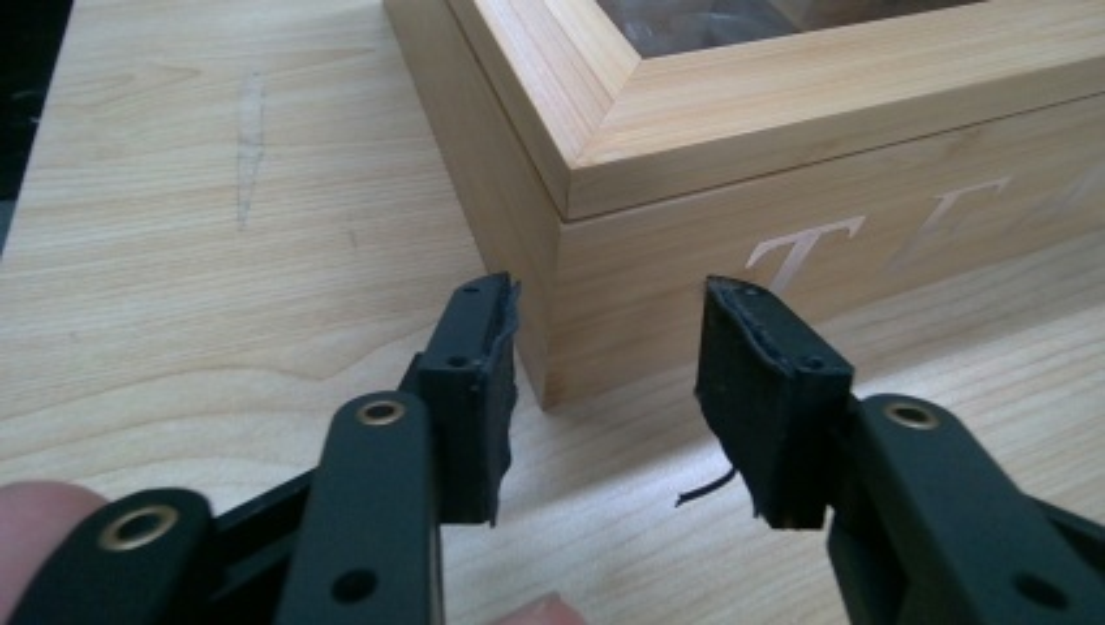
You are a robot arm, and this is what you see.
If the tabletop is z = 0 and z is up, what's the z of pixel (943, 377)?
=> 0mm
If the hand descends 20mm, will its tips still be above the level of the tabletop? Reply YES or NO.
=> YES
